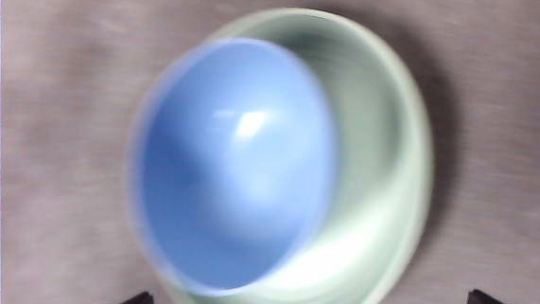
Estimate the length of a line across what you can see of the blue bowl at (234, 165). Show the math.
Real size ≈ 14.0 cm
Edge pixels: (217, 295), (249, 38)
Apparent size = √((249 − 217)² + (295 − 38)²) = 259 px
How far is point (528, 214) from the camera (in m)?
0.21
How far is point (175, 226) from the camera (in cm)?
27.1
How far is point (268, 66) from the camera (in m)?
0.24
